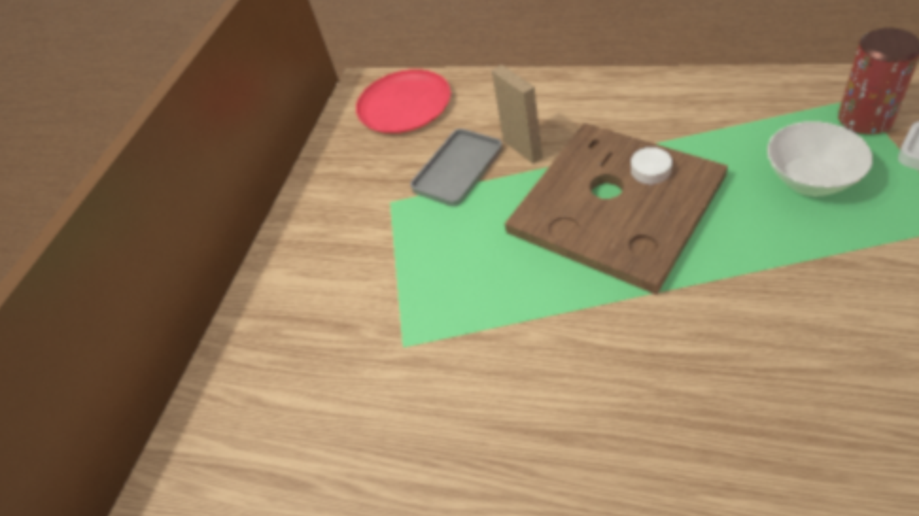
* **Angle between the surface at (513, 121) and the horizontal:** 90 degrees
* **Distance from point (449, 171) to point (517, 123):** 11.9 cm
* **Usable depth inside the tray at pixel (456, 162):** 1.0 cm
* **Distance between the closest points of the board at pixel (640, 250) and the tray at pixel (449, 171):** 8.2 cm
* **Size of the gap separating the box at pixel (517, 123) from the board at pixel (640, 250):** 2.7 cm
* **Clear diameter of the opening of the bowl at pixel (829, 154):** 11.0 cm
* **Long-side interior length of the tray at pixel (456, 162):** 12.6 cm
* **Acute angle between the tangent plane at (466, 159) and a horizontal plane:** 0 degrees
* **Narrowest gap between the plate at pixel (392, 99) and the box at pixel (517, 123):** 11.3 cm
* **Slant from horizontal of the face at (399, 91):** 1 degree
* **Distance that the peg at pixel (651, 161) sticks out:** 1.7 cm
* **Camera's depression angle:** 51 degrees
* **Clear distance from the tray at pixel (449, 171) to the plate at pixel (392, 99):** 4.5 cm
